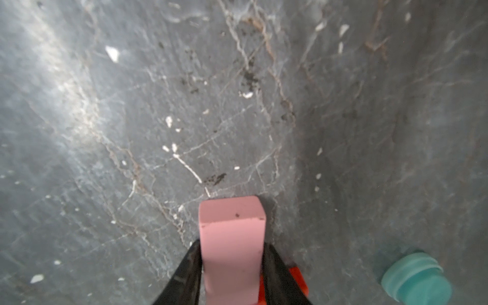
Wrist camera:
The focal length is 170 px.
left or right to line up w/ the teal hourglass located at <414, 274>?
Right.
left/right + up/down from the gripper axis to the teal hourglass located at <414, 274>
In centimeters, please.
12.9 centimeters right; 4.0 centimeters down.
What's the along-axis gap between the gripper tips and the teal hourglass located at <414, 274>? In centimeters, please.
1.2 centimeters.
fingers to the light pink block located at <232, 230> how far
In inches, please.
1.0 inches.
